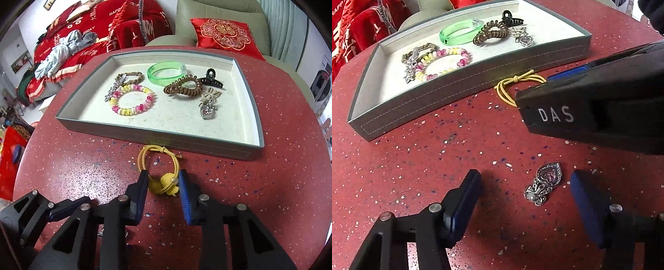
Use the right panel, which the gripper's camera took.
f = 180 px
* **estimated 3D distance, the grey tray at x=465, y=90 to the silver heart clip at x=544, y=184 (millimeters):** 113
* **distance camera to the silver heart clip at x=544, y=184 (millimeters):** 118
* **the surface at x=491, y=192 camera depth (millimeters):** 124
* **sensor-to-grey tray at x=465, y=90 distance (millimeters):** 170
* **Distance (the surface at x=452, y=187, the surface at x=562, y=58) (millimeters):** 173
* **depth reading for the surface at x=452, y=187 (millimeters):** 130
